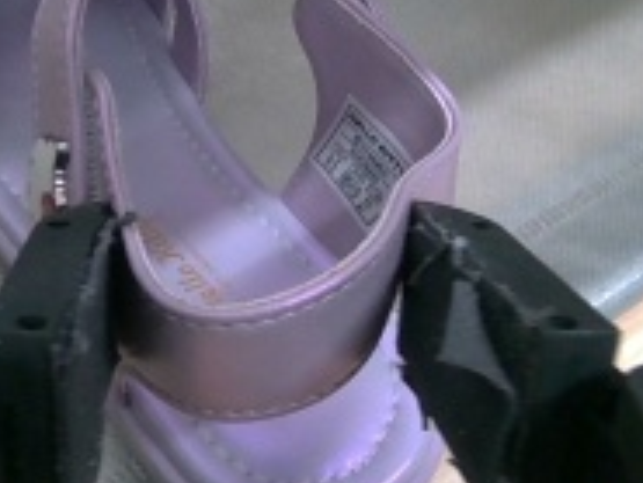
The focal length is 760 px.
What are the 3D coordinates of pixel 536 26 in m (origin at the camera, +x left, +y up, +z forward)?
(-0.056, 0.057, 0.210)

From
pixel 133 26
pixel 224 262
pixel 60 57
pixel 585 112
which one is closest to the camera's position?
pixel 60 57

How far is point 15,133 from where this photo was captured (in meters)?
0.160

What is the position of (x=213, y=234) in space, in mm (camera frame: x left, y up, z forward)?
(23, 1, 156)

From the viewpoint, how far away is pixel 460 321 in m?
0.089

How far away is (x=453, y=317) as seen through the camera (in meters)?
0.090

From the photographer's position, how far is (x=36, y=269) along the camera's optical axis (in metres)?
0.081

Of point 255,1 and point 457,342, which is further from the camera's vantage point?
point 255,1

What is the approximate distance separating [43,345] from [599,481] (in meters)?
0.056

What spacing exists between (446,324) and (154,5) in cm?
12.1

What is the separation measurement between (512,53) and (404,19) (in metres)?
0.029

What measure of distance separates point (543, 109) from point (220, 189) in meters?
0.085

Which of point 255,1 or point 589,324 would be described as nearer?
point 589,324

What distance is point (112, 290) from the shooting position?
9.3cm

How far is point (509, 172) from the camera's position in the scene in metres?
0.186

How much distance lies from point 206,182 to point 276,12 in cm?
6.3

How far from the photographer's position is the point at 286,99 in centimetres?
18.9

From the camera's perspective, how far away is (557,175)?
7.39 inches

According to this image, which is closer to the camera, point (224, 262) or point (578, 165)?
point (224, 262)

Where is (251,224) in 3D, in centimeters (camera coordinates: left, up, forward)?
(1.5, 0.4, 16.0)

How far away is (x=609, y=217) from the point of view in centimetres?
18.3

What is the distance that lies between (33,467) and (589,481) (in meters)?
0.055

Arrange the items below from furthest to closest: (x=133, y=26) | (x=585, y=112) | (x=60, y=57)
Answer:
(x=585, y=112) → (x=133, y=26) → (x=60, y=57)
